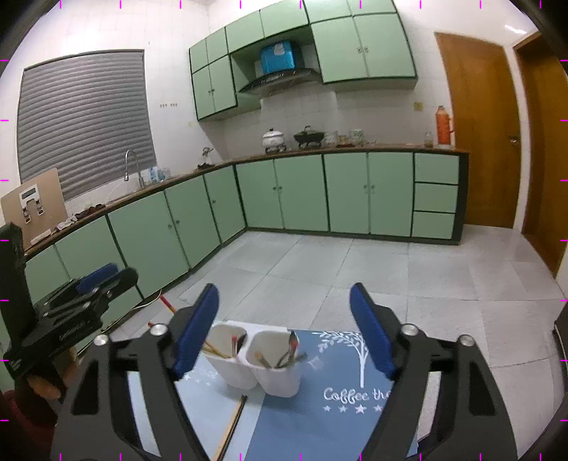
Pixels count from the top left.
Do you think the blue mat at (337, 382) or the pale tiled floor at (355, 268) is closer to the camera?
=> the blue mat
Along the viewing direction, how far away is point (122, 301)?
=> 1.17 meters
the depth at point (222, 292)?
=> 1.45 meters
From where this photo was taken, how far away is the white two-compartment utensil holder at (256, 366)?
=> 0.26 meters
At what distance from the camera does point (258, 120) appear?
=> 2.35 meters
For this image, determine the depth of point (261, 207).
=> 2.19 meters
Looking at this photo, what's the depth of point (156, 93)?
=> 1.66 meters
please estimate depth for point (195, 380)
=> 0.34 meters
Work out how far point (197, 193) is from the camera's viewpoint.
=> 1.74 meters
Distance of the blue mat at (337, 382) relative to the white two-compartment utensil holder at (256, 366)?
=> 0.17 meters
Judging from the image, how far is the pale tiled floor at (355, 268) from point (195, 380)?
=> 1.31 meters
